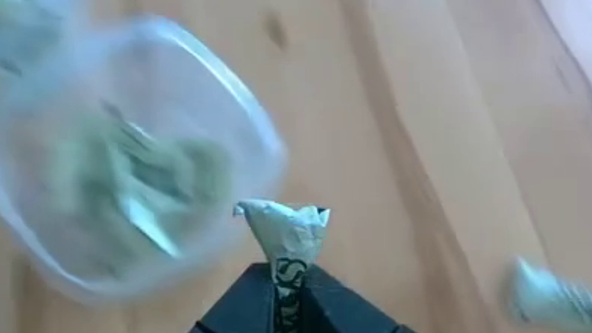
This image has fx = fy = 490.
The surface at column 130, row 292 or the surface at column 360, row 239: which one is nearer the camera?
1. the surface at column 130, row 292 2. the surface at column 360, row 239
1
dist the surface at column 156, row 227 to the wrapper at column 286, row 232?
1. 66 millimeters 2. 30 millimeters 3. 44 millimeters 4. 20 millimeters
1
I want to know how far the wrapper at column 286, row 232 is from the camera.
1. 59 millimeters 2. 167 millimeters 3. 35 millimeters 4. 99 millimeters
4
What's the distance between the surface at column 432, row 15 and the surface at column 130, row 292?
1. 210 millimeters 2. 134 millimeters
1
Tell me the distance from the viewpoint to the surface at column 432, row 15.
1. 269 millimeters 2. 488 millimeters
1
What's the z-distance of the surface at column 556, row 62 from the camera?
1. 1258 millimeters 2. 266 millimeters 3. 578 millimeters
2
